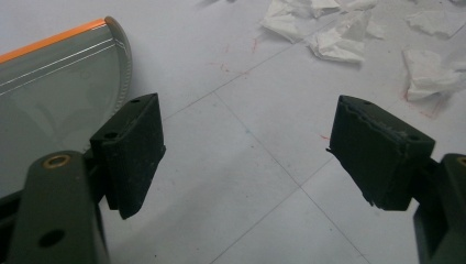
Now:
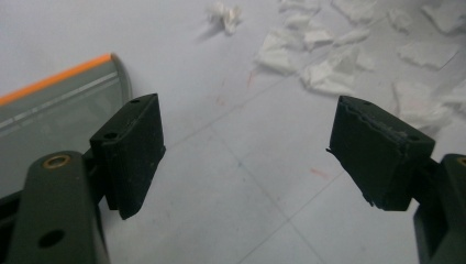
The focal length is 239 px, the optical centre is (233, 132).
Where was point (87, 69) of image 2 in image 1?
[79, 34]
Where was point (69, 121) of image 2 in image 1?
[62, 87]
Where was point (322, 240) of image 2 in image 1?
[335, 205]
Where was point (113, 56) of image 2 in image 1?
[109, 21]
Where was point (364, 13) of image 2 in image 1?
out of view
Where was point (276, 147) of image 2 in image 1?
[285, 114]
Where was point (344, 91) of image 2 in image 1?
[354, 59]
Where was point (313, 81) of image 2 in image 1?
[322, 48]
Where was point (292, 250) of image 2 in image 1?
[305, 216]
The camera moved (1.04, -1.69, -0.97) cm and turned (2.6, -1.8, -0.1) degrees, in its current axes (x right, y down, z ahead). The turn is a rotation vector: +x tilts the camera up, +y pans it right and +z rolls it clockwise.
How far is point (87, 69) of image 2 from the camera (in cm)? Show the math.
In image 1: (79, 34)
Lens distortion: small
Without the rotation = (79, 34) rotated by (-2.6, 1.8, 0.1) degrees = (92, 48)
Parallax in y = 48 - 69 = -21 px
Pixels from centre = 48 - 132 = -84 px
Depth = (focal length * move down - pixels from centre * move ahead) / parallax = (239 * (-1.69) - (-84) * (-0.97)) / (-21) = (-403.91 - 81.48) / (-21) = -485.39 / (-21) = 23.1 cm
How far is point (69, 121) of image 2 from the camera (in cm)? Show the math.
In image 1: (62, 87)
Lens distortion: small
Without the rotation = (62, 87) rotated by (-2.6, 1.8, 0.1) degrees = (74, 99)
Parallax in y = 99 - 121 = -22 px
Pixels from centre = 99 - 132 = -33 px
Depth = (focal length * move down - pixels from centre * move ahead) / parallax = (239 * (-1.69) - (-33) * (-0.97)) / (-22) = (-403.91 - 32.01) / (-22) = -435.92 / (-22) = 19.8 cm
